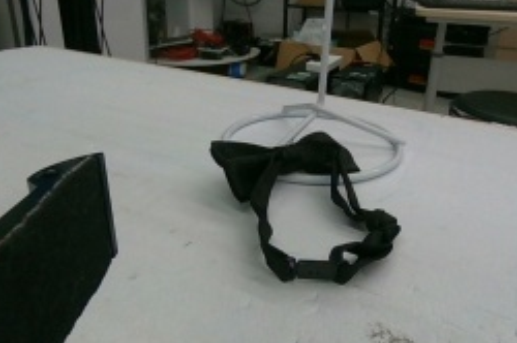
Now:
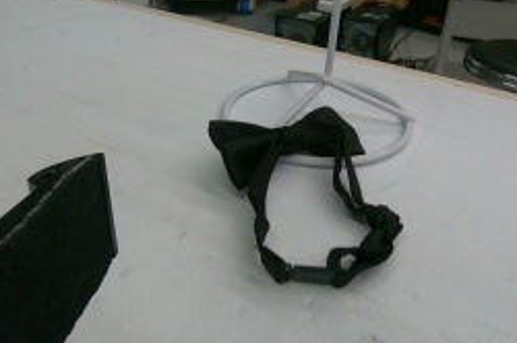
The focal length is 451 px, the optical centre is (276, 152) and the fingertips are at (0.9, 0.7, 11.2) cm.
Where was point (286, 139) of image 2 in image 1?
[284, 157]
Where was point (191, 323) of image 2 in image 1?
[199, 317]
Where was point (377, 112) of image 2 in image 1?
[368, 138]
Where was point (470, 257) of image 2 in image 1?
[467, 255]
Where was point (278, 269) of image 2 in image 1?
[282, 267]
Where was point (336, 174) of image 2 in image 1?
[333, 187]
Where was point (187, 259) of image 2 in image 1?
[193, 264]
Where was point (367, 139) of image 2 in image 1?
[360, 160]
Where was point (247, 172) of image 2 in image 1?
[248, 186]
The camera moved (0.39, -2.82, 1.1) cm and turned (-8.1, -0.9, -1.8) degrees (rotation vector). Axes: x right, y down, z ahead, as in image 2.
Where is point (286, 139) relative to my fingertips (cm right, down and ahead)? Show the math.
Same point in image 1: (284, 157)
Lens distortion: small
Corrected for the turn = (284, 157) rotated by (8.1, 0.9, 1.8) degrees = (292, 93)
Disparity in y = 93 − 139 = -46 px
Pixels from centre = 93 − 152 = -59 px
Depth = (focal length × move down − pixels from centre × move ahead) / disparity = (451 × (-2.82) − (-59) × 1.1) / (-46) = (-1271.82 − (-64.9)) / (-46) = -1206.92 / (-46) = 26.2 cm
Right of the camera = (x − centre x) × depth / focal length = (286 − 276) × 26.2 / 451 = 0.6 cm
Down from the camera = (y − centre y) × depth / focal length = (139 − 152) × 26.2 / 451 = -0.8 cm
Offset = (right, down, depth) − fingertips = (0.6, -0.8, 26.2) − (0.9, 0.7, 11.2) = (-0.3, -1.5, 15.0) cm
Between the fingers? no
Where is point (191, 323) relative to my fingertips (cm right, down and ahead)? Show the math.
Same point in image 1: (199, 317)
Lens distortion: small
Corrected for the turn = (199, 317) rotated by (8.1, 0.9, 1.8) degrees = (205, 245)
Disparity in y = 245 − 323 = -78 px
Pixels from centre = 245 − 152 = 93 px
Depth = (focal length × move down − pixels from centre × move ahead) / disparity = (451 × (-2.82) − 93 × 1.1) / (-78) = (-1271.82 − 102.3) / (-78) = -1374.12 / (-78) = 17.6 cm
Right of the camera = (x − centre x) × depth / focal length = (191 − 276) × 17.6 / 451 = -3.3 cm
Down from the camera = (y − centre y) × depth / focal length = (323 − 152) × 17.6 / 451 = 6.7 cm
Offset = (right, down, depth) − fingertips = (-3.3, 6.7, 17.6) − (0.9, 0.7, 11.2) = (-4.2, 6.0, 6.4) cm
Between the fingers? no
